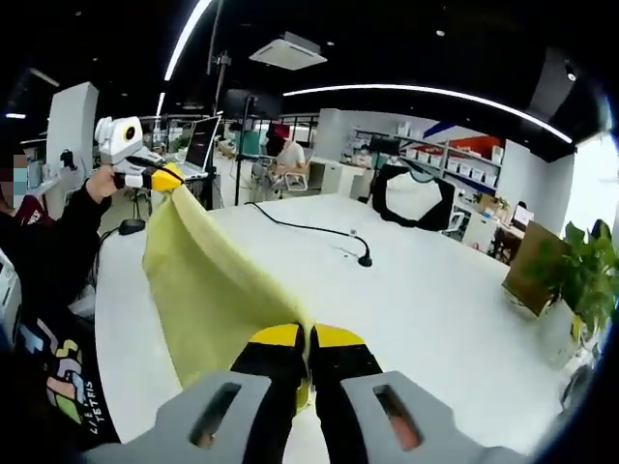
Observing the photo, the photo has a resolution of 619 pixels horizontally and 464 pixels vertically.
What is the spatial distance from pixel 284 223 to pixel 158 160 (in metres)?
0.445

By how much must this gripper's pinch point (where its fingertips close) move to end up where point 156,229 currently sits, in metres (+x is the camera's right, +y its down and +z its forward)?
(-0.230, -0.057, 0.107)

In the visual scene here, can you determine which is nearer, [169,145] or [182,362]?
[182,362]

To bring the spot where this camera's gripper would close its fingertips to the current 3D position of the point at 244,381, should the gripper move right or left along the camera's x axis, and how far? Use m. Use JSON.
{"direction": "left", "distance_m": 0.032}

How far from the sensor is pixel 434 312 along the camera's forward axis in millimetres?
345

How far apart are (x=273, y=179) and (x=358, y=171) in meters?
2.152

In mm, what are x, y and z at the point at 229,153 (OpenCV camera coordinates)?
(-1020, -1016, 2393)

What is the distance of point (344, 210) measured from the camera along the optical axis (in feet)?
3.082

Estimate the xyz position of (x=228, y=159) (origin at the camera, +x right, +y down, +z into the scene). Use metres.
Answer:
(-0.977, -0.877, 2.283)

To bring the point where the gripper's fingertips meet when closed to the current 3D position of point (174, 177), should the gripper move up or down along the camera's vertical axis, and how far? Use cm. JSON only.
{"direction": "up", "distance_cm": 13.7}

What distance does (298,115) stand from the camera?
6632 mm

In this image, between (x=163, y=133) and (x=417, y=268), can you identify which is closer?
(x=417, y=268)

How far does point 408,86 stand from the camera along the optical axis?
2678 mm

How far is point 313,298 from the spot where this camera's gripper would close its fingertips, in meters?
0.249

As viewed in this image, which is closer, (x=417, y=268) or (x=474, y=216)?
(x=417, y=268)

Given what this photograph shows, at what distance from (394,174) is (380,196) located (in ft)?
0.522

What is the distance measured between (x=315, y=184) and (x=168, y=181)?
3722mm

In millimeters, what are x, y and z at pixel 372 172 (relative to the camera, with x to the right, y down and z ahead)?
(1377, -1232, 4033)

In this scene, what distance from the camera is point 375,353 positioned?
0.257 m

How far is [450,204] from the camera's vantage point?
2.730ft

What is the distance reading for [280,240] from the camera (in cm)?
56.6

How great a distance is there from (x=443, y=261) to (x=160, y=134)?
17.162 feet

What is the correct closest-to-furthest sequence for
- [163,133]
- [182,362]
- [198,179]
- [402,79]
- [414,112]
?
[182,362]
[198,179]
[402,79]
[163,133]
[414,112]

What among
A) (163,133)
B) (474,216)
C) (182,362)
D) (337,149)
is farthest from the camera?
(337,149)

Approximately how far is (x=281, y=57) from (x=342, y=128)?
390.9 cm

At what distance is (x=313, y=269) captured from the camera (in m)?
0.457

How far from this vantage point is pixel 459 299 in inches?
15.18
